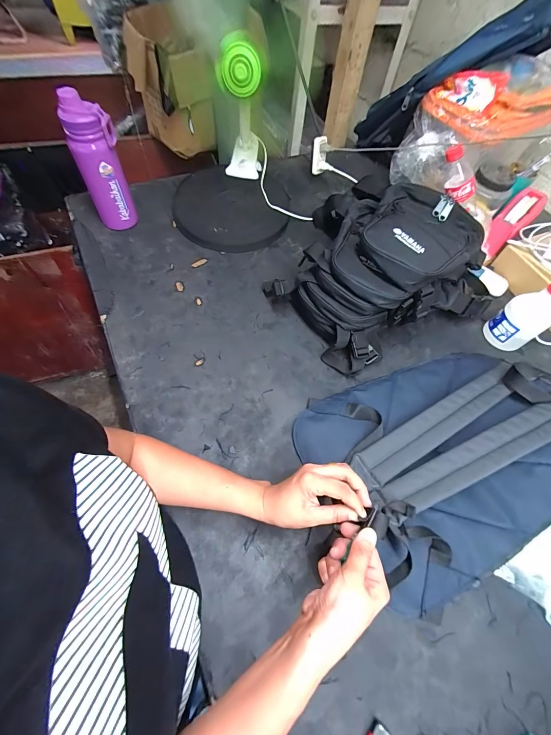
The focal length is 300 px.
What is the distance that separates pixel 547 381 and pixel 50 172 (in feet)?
5.808

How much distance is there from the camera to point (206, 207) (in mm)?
691

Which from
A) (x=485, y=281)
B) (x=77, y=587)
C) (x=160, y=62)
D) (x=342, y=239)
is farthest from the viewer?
(x=160, y=62)

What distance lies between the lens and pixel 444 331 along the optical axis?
0.645 m

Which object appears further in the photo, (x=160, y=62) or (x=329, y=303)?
(x=160, y=62)

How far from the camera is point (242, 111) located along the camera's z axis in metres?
1.117

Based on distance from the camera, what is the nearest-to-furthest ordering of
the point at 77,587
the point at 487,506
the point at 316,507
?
1. the point at 77,587
2. the point at 316,507
3. the point at 487,506

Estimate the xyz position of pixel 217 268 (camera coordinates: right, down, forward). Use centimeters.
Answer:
(-12.7, -21.7, 66.3)

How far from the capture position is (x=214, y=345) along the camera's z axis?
1.861ft

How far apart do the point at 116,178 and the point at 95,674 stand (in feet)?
2.383

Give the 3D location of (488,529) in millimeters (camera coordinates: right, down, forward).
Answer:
(305, 233, 433)

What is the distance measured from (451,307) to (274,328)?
358 millimetres

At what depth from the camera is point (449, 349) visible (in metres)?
0.615

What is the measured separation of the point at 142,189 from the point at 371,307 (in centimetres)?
65.1

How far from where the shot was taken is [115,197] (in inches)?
24.59

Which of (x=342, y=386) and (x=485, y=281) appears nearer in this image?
(x=342, y=386)

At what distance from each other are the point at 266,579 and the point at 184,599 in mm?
123

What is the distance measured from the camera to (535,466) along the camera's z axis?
0.451m

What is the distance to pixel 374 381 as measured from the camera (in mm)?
560

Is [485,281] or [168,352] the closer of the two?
[168,352]

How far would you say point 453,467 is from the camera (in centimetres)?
44.9

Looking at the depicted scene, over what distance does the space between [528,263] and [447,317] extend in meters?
0.228

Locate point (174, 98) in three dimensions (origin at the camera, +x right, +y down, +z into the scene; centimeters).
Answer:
(-31.9, -84.5, 94.9)
